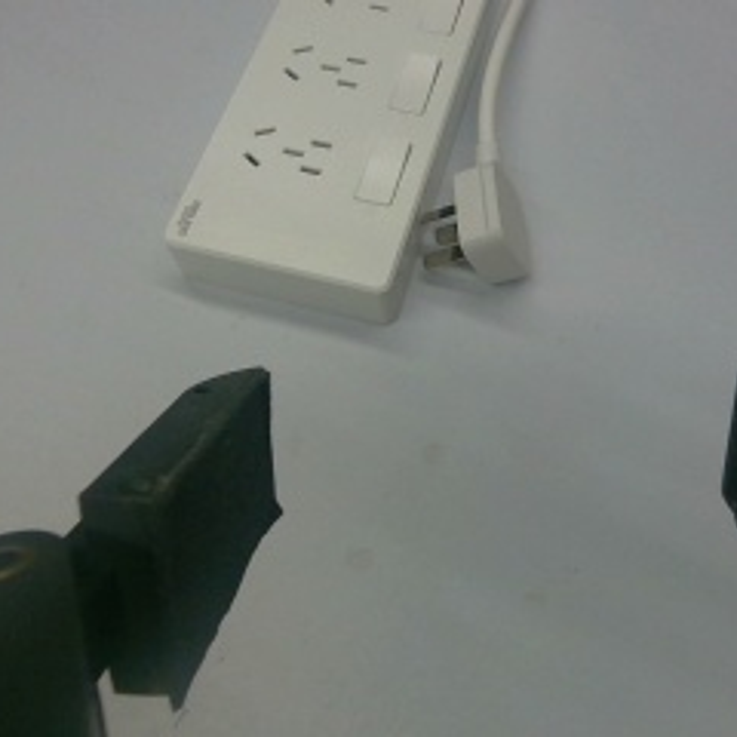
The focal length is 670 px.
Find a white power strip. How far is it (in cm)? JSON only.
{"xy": [293, 228], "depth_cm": 23.9}
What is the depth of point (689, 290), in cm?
25.5
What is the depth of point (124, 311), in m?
0.26
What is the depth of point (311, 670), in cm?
20.6
